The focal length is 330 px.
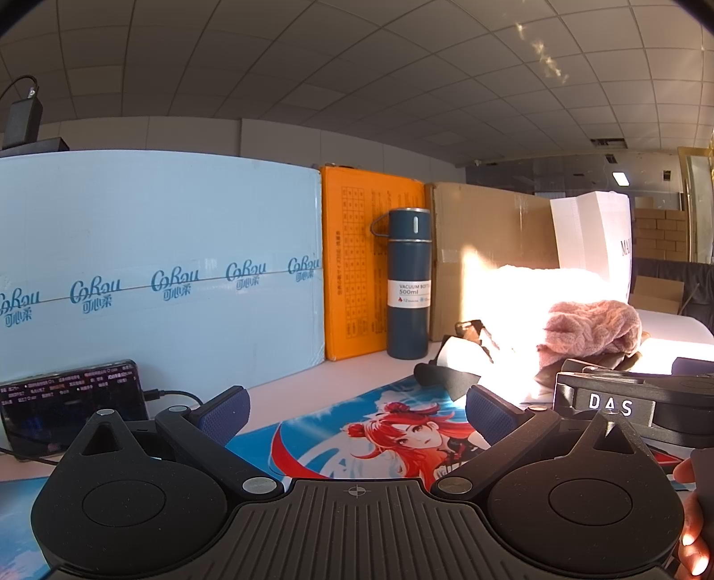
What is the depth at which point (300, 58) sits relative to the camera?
2253mm

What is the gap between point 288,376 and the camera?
421 mm

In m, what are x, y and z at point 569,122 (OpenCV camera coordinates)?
(2.584, -2.261, 3.013)

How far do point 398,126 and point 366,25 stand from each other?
87.31 inches

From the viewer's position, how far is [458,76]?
252.5 centimetres

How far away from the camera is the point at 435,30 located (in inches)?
71.64

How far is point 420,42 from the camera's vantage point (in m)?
2.009

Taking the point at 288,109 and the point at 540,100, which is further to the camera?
the point at 288,109

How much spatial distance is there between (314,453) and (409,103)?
3.904 m

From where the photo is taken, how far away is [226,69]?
226.3 centimetres

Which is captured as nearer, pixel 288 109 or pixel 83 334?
pixel 83 334

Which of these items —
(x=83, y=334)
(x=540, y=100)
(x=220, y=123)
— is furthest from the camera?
(x=220, y=123)

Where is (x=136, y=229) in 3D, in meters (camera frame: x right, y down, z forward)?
(-0.212, -0.073, 0.261)

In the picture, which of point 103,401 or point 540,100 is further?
point 540,100

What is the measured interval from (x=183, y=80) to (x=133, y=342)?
10.753 ft

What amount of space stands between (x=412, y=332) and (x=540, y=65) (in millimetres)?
3054

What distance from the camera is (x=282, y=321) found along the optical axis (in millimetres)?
408

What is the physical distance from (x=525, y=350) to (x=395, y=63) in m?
3.039

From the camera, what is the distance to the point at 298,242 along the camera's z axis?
0.415 m

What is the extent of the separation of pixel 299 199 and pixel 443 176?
218.76 inches

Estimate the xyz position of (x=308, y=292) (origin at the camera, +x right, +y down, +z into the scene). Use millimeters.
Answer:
(-66, -20, 436)

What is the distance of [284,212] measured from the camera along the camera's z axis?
0.394 meters

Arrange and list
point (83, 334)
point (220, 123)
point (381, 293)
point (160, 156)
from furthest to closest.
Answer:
point (220, 123) > point (381, 293) > point (160, 156) > point (83, 334)
